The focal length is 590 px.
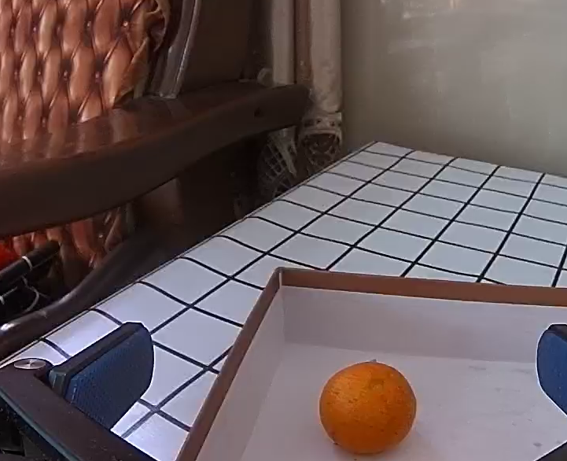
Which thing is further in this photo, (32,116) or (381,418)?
(32,116)

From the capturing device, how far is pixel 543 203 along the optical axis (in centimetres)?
47.6

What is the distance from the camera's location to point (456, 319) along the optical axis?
0.280m

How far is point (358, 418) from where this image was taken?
224 millimetres

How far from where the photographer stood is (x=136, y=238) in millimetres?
566

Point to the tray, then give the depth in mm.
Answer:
[545, 296], 266 mm

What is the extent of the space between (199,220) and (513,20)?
37.4cm

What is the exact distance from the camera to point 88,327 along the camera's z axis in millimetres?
329

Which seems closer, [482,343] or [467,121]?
[482,343]

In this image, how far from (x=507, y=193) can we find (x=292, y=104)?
23.9 centimetres

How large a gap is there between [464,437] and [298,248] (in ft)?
0.677

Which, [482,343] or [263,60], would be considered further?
[263,60]

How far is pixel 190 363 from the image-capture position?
11.83 inches

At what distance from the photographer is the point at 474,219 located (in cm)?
45.5

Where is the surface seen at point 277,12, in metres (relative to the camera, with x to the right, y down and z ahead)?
(-0.010, -0.239, 0.620)

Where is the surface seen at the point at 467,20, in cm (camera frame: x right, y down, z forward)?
(19.1, -22.0, 57.1)

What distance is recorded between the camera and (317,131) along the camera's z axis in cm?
67.0

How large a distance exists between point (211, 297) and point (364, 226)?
14.6 cm
